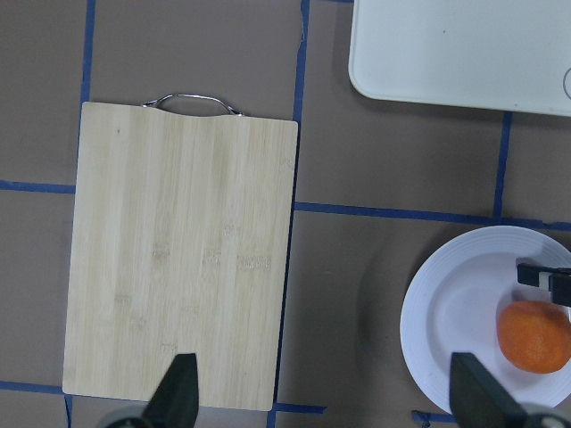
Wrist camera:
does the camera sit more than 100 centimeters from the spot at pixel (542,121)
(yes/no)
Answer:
No
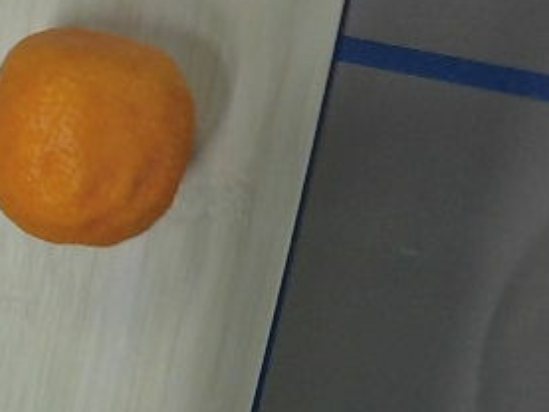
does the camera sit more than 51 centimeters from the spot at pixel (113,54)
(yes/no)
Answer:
No
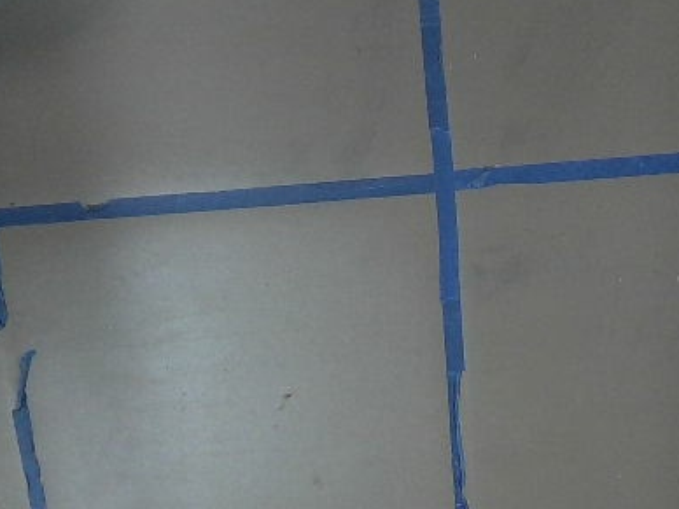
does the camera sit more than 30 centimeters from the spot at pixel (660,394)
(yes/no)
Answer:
Yes
